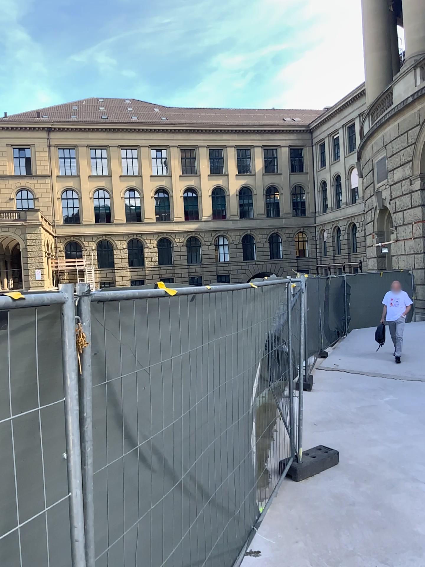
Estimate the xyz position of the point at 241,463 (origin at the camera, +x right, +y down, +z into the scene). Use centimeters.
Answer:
(23, 146, 370)

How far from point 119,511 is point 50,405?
19.5 inches

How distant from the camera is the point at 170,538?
8.46 ft

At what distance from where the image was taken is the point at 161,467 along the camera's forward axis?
2.34 m

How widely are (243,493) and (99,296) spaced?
2.56m

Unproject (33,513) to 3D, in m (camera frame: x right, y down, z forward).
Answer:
(-0.65, 0.86, 1.71)

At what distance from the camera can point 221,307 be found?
2.95 meters

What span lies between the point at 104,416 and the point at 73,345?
2.03 feet

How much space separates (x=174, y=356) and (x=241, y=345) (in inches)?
56.7

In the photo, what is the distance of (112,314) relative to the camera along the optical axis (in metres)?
1.82

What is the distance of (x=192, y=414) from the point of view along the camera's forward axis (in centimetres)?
304

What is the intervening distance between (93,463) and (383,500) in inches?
122

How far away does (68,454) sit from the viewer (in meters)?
1.47

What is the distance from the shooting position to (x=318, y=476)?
178 inches

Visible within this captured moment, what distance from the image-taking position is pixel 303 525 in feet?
12.2

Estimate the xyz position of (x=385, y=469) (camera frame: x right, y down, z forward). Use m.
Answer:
(1.69, 1.87, 4.58)

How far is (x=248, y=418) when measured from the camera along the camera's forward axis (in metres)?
4.05
